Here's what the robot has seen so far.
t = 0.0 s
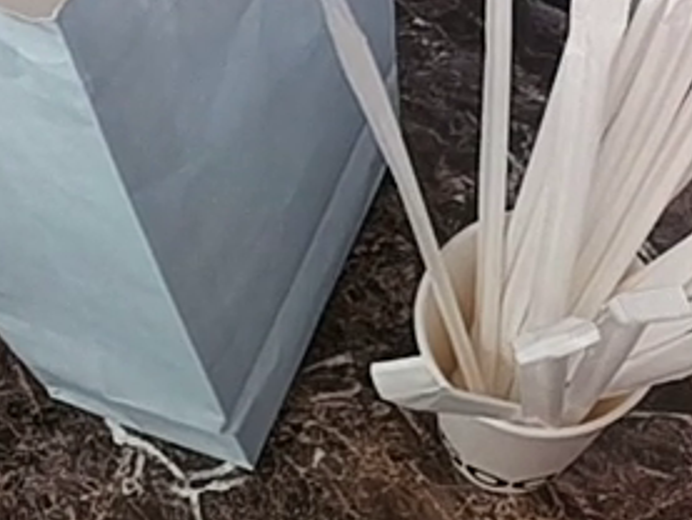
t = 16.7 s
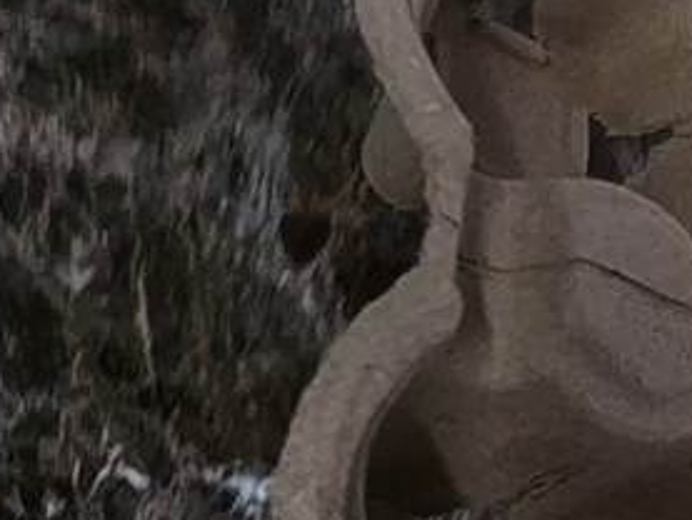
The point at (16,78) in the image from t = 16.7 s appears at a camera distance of 23.1 cm.
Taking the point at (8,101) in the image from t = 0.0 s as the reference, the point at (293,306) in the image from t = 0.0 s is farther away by 17.4 cm.
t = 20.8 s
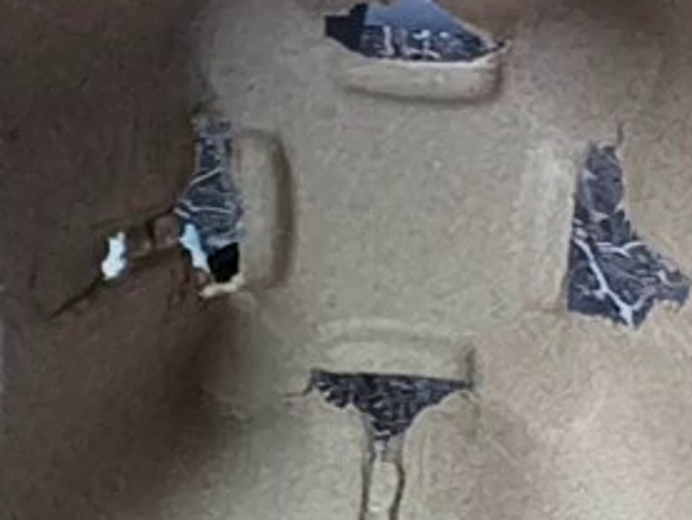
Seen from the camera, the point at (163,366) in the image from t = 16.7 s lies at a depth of 24.5 cm.
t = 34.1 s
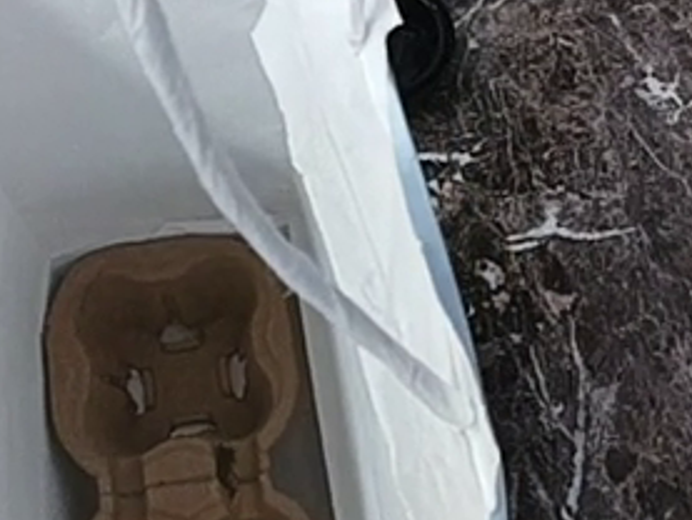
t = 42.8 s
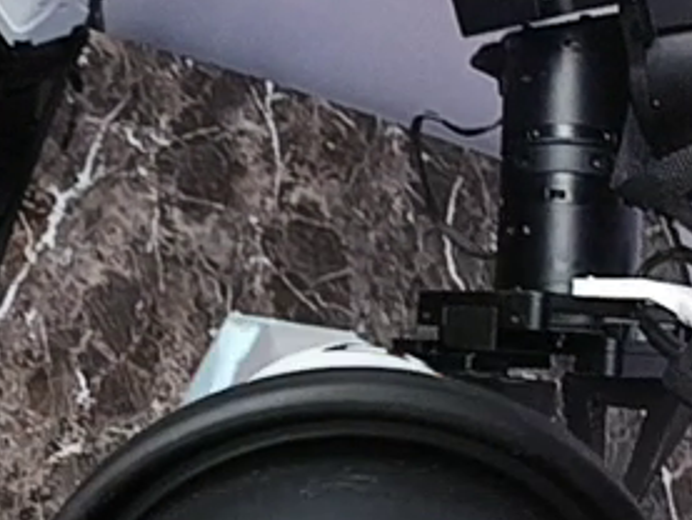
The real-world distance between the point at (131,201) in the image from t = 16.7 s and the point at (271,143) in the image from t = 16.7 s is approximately 4.5 cm.
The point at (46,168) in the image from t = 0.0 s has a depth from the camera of 21.2 cm.
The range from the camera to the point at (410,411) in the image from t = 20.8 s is 10.4 cm.
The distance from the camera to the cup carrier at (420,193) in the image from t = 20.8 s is 10.2 cm.
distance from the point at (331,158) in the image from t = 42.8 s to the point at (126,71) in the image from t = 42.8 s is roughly 21.5 cm
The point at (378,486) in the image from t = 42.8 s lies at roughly 8.6 cm from the camera.
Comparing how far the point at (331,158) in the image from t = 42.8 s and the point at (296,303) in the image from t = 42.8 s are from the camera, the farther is the point at (331,158) in the image from t = 42.8 s.
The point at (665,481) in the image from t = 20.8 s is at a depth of 9.0 cm.
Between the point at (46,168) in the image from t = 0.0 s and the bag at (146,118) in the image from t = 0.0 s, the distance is 3.6 cm.
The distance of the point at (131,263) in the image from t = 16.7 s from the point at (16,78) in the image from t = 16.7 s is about 6.4 cm.
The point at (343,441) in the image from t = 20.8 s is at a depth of 10.1 cm.
